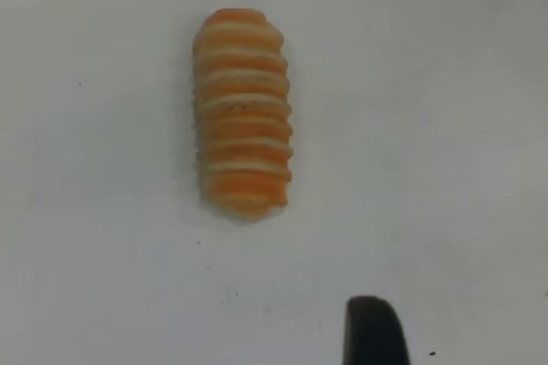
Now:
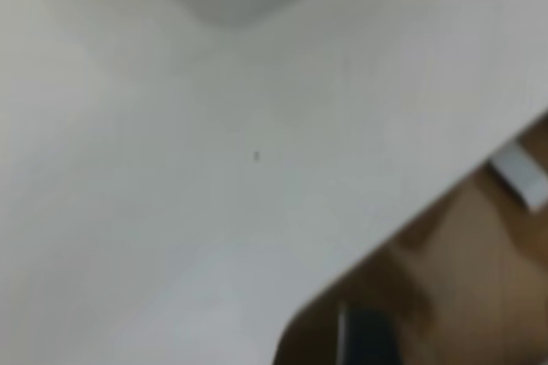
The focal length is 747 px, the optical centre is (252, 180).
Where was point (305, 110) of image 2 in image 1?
[486, 327]
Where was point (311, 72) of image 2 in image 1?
[504, 290]
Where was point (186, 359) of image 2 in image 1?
out of view
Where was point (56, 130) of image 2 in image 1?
[252, 260]
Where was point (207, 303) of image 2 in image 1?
out of view
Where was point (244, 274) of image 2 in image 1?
out of view
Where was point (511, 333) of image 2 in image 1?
out of view
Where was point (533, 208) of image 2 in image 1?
out of view
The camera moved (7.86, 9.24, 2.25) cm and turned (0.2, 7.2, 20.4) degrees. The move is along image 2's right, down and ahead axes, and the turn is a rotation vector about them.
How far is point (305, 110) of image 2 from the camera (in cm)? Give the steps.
Match in image 1: (486, 327)
Lens distortion: small
Without the rotation = (486, 327) rotated by (-0.2, -7.2, -20.4) degrees = (424, 253)
Disparity in y = 253 - 110 = 143 px
Pixels from centre = 253 - 180 = 73 px
Depth = (focal length * move down - pixels from centre * move ahead) / disparity = (747 * 9.24 - 73 * 2.25) / 143 = (6902.28 - 164.25) / 143 = 6738.03 / 143 = 47.1 cm
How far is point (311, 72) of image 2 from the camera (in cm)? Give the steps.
Match in image 1: (504, 290)
Lens distortion: small
Without the rotation = (504, 290) rotated by (-0.2, -7.2, -20.4) degrees = (427, 213)
Disparity in y = 213 - 72 = 141 px
Pixels from centre = 213 - 180 = 33 px
Depth = (focal length * move down - pixels from centre * move ahead) / disparity = (747 * 9.24 - 33 * 2.25) / 141 = (6902.28 - 74.25) / 141 = 6828.03 / 141 = 48.4 cm
